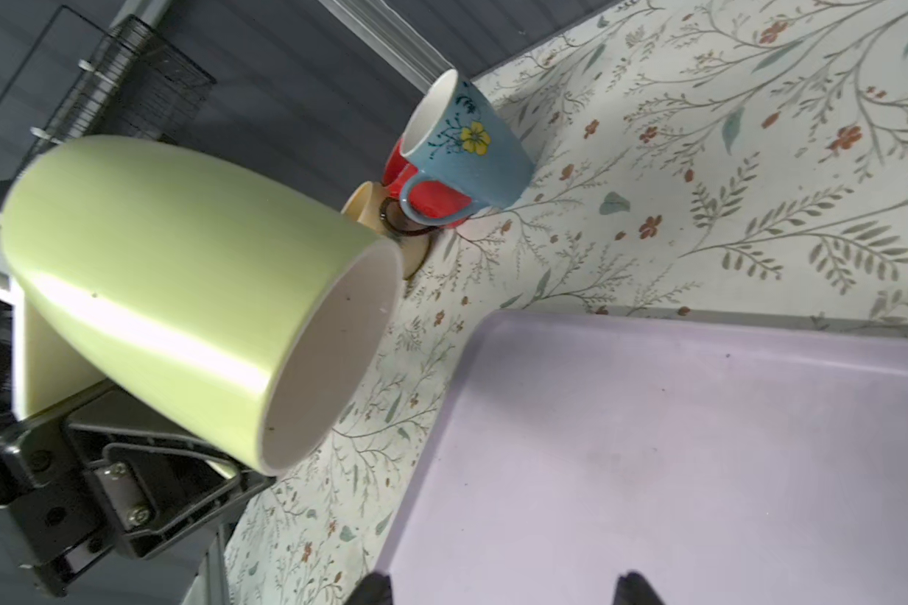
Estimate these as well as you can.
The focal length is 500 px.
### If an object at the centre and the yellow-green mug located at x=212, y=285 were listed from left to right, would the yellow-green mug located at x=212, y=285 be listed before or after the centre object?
before

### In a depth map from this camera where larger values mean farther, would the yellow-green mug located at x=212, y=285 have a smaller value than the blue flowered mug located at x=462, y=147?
yes

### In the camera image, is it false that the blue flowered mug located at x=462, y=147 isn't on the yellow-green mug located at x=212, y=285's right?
yes

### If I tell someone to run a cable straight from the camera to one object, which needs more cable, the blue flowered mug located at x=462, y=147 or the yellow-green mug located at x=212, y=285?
the blue flowered mug

